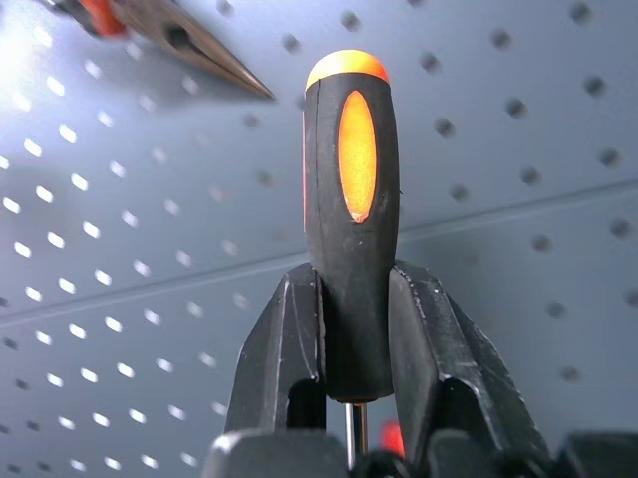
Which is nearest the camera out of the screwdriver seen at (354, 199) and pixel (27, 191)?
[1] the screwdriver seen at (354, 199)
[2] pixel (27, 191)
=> 1
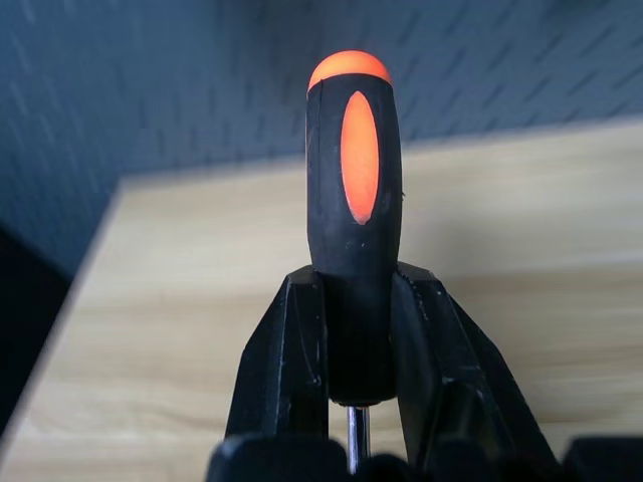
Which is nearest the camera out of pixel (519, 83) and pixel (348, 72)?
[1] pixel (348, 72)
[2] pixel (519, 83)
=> 1
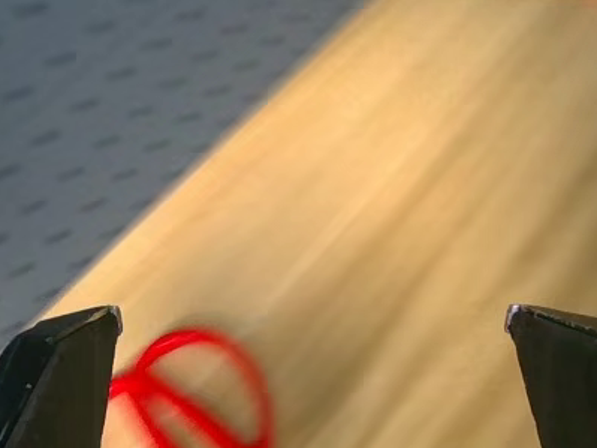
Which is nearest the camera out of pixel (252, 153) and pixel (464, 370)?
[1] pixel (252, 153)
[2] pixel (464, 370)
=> 2
